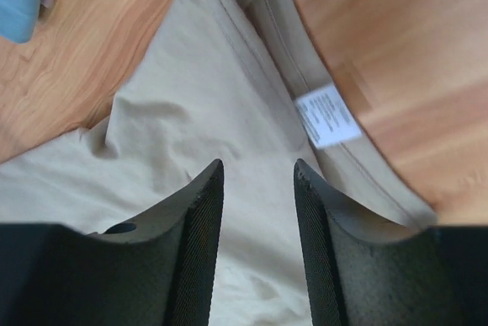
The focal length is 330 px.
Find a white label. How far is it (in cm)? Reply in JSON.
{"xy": [329, 124], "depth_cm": 16.8}
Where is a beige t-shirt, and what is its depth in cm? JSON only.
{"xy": [230, 56], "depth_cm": 16.5}
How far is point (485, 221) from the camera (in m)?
0.18
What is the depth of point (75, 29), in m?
0.22
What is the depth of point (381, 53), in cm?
15.1
